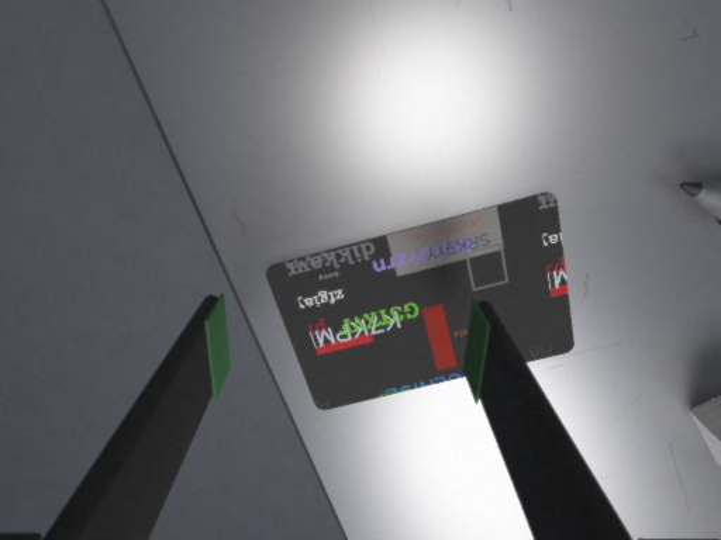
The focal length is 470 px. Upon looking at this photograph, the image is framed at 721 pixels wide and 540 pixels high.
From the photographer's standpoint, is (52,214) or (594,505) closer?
(594,505)

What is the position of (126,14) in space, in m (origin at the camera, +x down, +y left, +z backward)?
(-0.062, 0.057, -0.113)

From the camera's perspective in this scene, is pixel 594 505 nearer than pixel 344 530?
Yes

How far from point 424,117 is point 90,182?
110.7 centimetres

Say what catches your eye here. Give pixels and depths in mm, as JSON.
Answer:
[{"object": "card", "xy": [421, 300], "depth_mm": 142}]

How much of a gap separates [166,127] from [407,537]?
167mm

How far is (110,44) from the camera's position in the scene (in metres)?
0.931

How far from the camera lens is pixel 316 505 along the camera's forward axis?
140.2 centimetres

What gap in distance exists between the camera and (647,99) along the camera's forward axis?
0.400 ft

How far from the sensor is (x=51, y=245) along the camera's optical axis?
3.561 feet

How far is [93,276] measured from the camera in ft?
3.661

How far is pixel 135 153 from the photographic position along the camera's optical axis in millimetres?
1011

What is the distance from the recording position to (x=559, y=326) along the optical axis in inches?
5.75

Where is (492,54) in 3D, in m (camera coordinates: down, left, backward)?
(-0.054, -0.033, -0.117)

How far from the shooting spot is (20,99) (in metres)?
0.967

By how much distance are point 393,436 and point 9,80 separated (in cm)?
116.3

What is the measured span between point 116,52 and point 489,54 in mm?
1044

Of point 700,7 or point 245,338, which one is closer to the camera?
point 700,7
